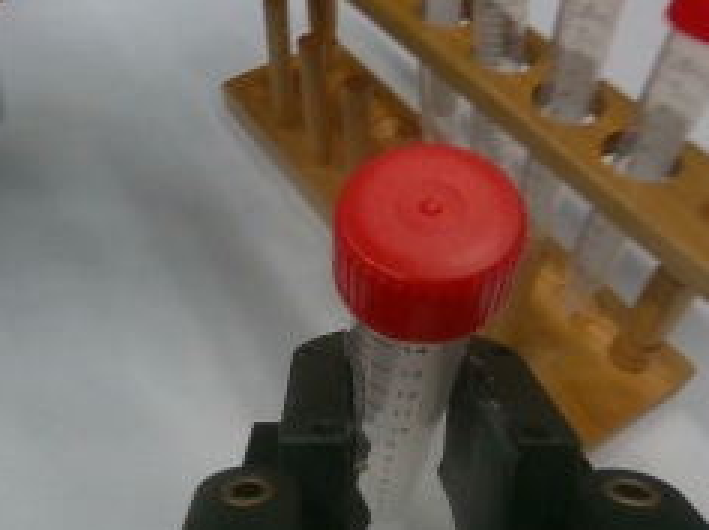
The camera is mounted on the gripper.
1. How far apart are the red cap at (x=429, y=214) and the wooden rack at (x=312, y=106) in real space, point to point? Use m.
approx 0.224 metres
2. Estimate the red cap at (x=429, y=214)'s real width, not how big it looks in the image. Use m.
Maybe 0.015 metres.
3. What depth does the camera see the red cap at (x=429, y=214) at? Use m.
It's 0.055 metres away.
